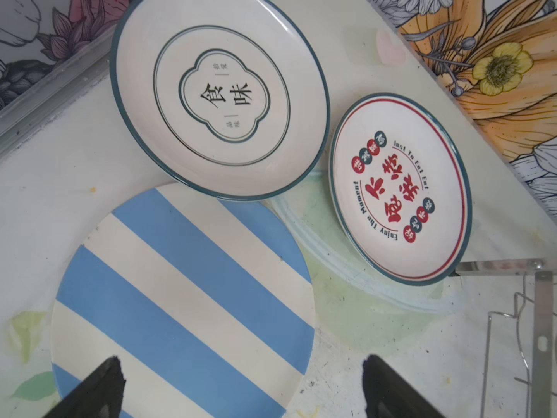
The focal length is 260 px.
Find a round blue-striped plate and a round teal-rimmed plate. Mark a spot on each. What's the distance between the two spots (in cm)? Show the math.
Round blue-striped plate: at (185, 293), depth ≈ 20.6 cm
Round teal-rimmed plate: at (219, 83), depth ≈ 24.3 cm
Gap across the image ≈ 17.5 cm
Depth gap = 24.3 - 20.6 = 3.7 cm
Distance = sqrt(gap across the image^2 + depth gap^2) = sqrt(17.5^2 + 3.7^2) = 17.9 cm
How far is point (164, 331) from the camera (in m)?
0.197
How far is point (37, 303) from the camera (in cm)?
17.7
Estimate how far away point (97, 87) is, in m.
0.215
